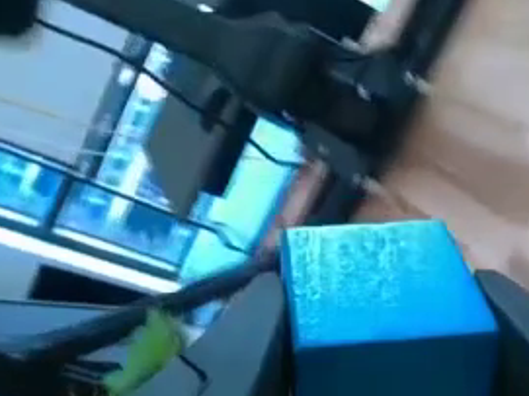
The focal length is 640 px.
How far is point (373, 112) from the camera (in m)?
0.61
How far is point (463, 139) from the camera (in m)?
0.53
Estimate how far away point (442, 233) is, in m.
0.11
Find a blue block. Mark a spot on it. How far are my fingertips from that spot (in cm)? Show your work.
Where the fingertips would meet: at (379, 301), depth ≈ 10.9 cm
Blue block: at (391, 318), depth ≈ 8.9 cm
Forward = object depth − fingertip depth = 8.9 − 10.9 = -2.0 cm
Right of the fingertips ≈ 0.0 cm
Down from the fingertips ≈ -0.1 cm
Distance = √(forward² + right² + down²) = √((-2.0)² + 0.0² + (-0.1)²) = 2.0 cm
